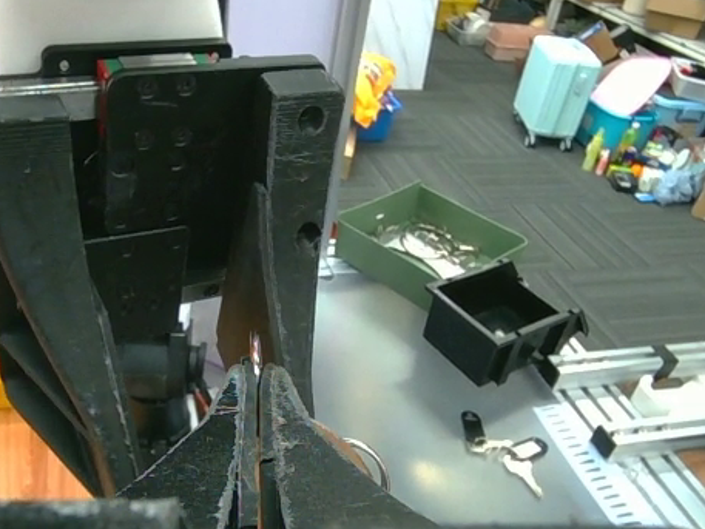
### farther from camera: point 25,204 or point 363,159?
point 363,159

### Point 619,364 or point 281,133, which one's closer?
point 281,133

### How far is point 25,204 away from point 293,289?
7.5 cm

